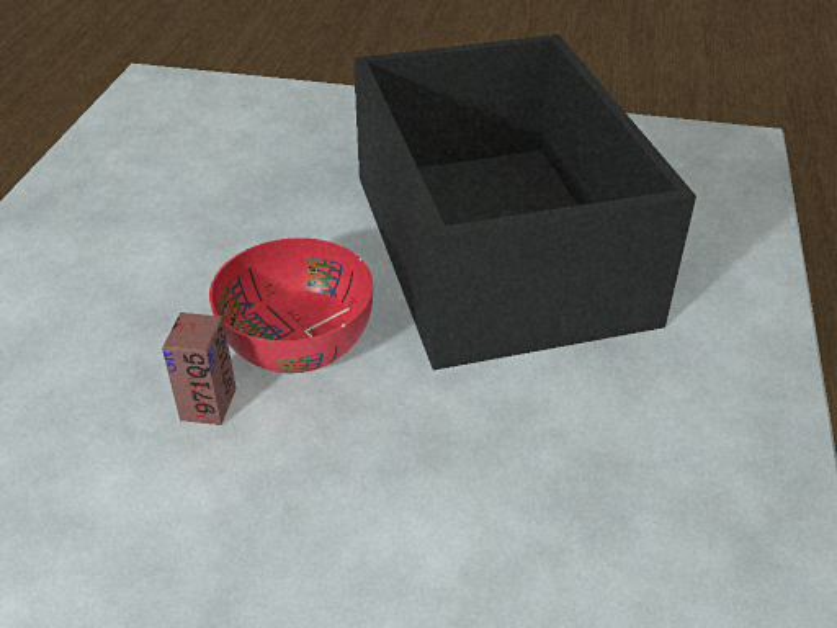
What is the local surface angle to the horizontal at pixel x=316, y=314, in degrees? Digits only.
0
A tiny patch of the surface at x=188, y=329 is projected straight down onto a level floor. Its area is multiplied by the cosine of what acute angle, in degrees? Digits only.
0
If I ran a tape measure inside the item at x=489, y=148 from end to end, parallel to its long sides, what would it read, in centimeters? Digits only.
18.5
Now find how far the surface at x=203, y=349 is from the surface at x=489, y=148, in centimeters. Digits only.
29.7
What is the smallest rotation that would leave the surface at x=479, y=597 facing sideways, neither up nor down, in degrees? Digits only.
90
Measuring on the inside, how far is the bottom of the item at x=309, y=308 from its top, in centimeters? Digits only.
3.2
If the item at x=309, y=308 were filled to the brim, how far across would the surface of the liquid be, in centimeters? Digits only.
8.7
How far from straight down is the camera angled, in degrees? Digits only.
49
